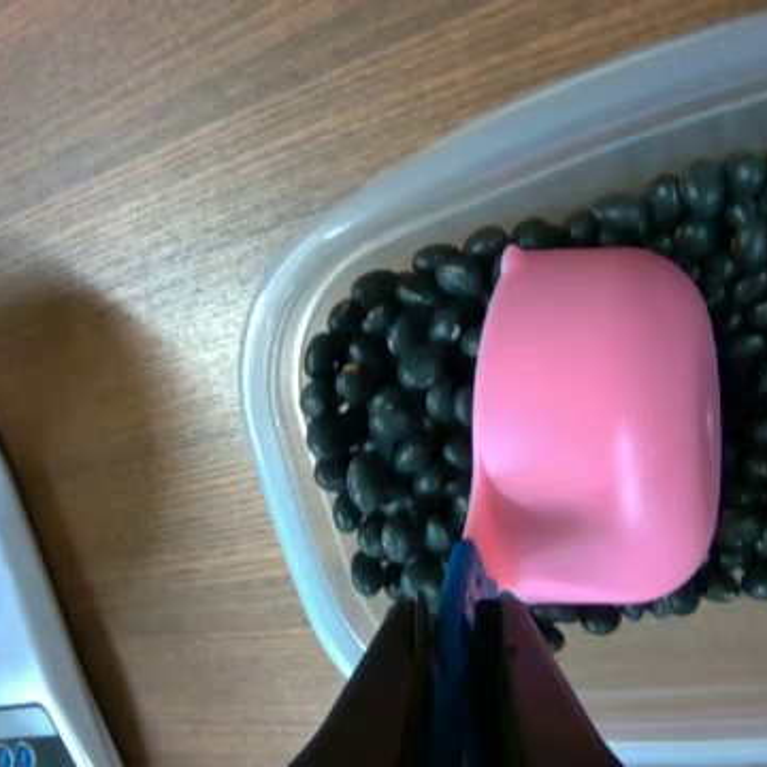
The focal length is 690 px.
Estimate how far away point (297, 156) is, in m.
0.212
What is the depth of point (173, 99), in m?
0.223
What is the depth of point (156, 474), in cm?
25.4
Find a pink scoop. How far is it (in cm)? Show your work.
Pixel: (593, 501)
Edges: (590, 602), (596, 251)
Size in the image = sqrt((596 - 590)^2 + (602 - 251)^2) = 351 px
Physical size: about 6.7 cm
Distance = focal length * physical size / size in the image = 690 * 6.7 / 351 = 13.2 cm
